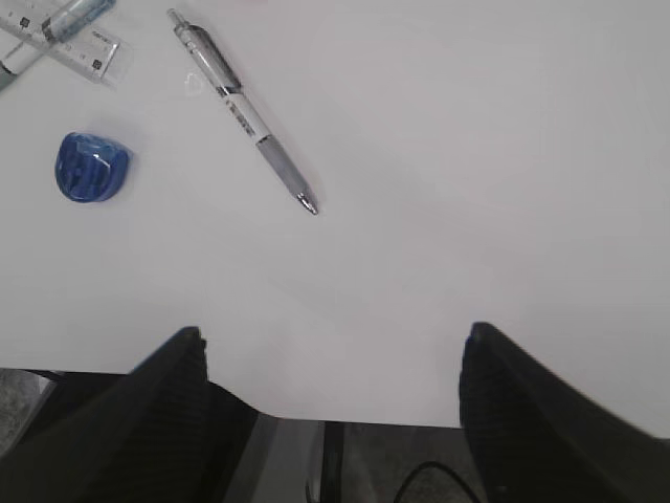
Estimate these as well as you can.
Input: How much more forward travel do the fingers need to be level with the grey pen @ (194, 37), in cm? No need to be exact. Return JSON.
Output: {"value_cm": 23}
